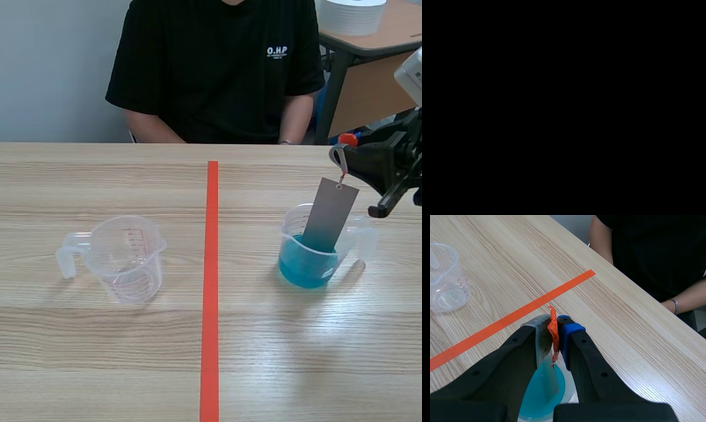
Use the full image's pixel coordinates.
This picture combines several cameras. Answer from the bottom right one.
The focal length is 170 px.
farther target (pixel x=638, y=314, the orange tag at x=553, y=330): pixel x=638, y=314
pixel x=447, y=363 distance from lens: 10.3 inches
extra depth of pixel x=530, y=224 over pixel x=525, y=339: 15.6 inches
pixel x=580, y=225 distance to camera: 33.2 inches
